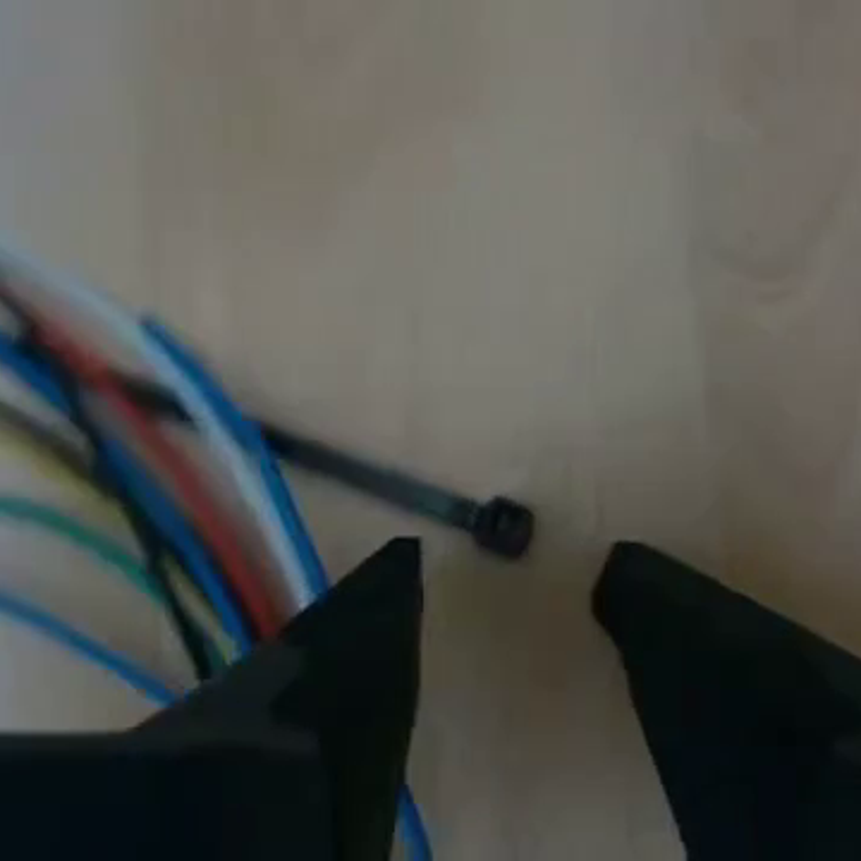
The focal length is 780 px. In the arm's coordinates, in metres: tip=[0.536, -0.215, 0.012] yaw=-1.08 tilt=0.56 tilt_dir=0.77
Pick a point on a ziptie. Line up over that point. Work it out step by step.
Ziptie: at (383, 489)
Going straight down, the gripper lands at: (528, 572)
Gap right in the picture ≈ -0.021 m
Gap up in the picture ≈ 0.012 m
Picture right, in the arm's axes = (cos(yaw), sin(yaw)) = (cos(-1.08), sin(-1.08)) = (0.471, -0.882)
Picture up, in the arm's axes = (-sin(yaw), cos(yaw)) = (0.882, 0.471)
Move = gap right × picture right + gap up × picture up = -0.021 × (0.471, -0.882) + 0.012 × (0.882, 0.471) = (0.001, 0.024) m
Goal = tip + move = (0.536, -0.215) + (0.001, 0.024) = (0.537, -0.191) m
Length of the move = √(0.001² + 0.024²) = 0.024 m
Lined up already (within 0.02 m)? 0.024 ≥ 0.02, so no
